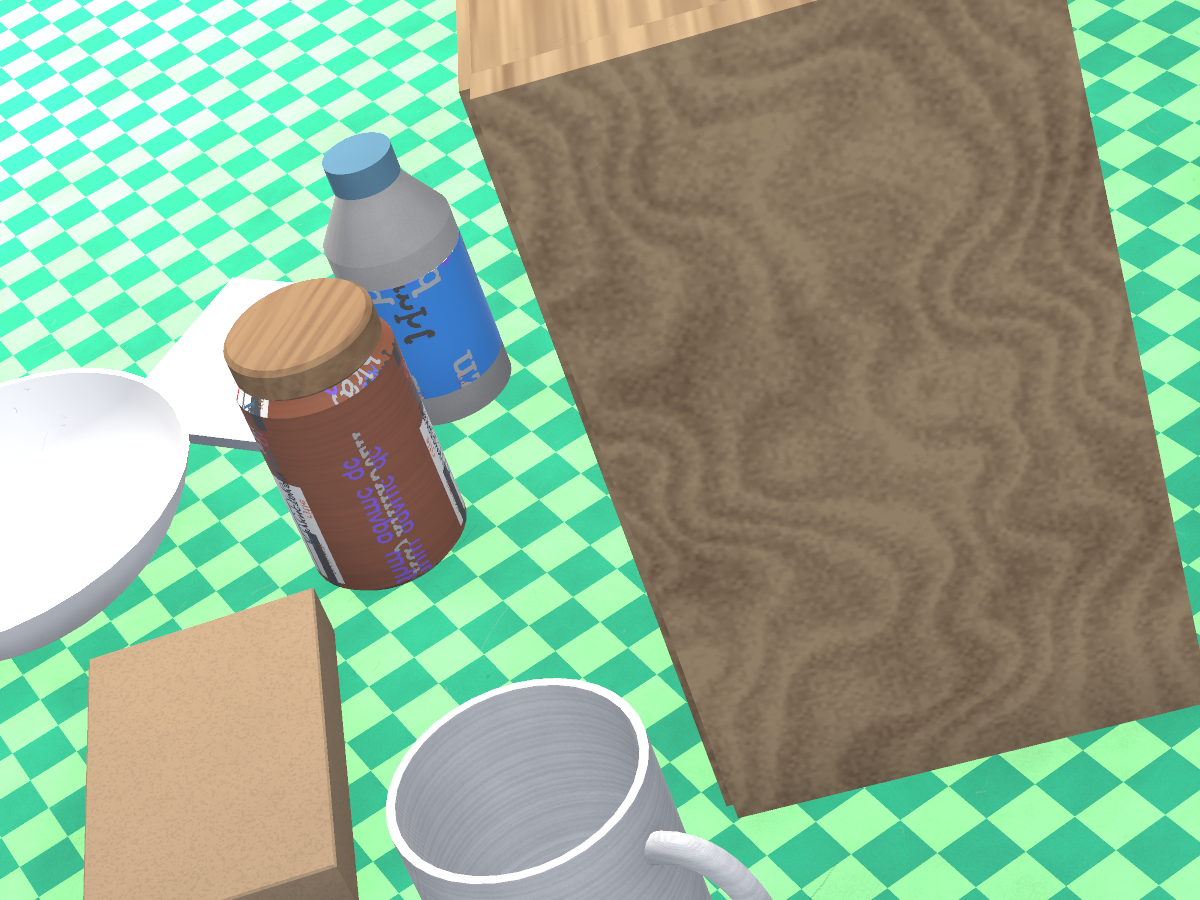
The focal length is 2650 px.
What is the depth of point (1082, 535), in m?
0.853
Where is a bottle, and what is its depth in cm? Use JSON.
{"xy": [414, 276], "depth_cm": 110.5}
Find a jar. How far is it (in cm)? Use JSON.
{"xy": [345, 434], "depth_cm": 102.0}
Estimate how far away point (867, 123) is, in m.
0.755
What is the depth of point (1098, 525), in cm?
85.1
